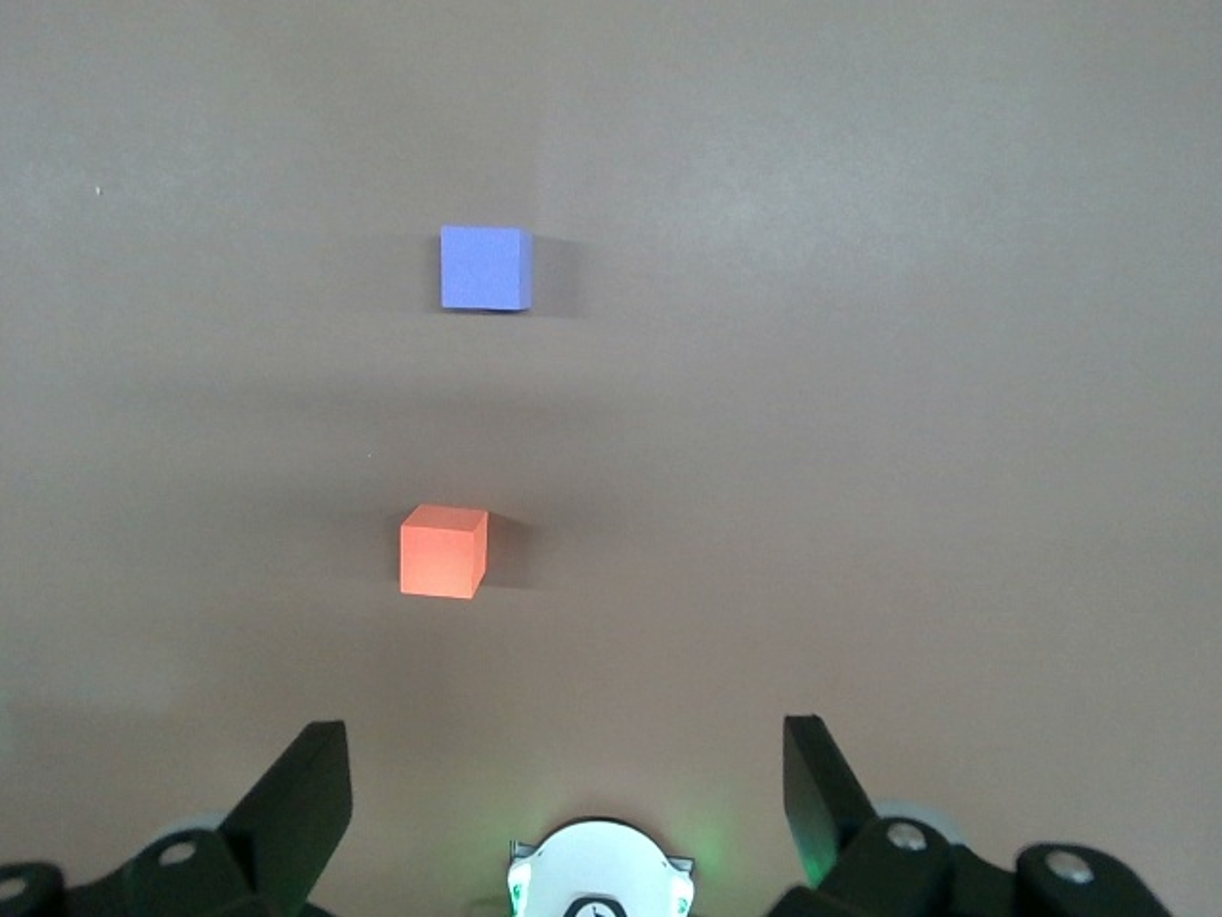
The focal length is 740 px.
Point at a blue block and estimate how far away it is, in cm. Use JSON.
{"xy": [485, 258], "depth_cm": 55.7}
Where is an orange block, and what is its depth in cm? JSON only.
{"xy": [443, 539], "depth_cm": 61.6}
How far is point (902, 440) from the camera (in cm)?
63.3
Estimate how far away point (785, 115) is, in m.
0.577
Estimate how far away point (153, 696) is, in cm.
73.3
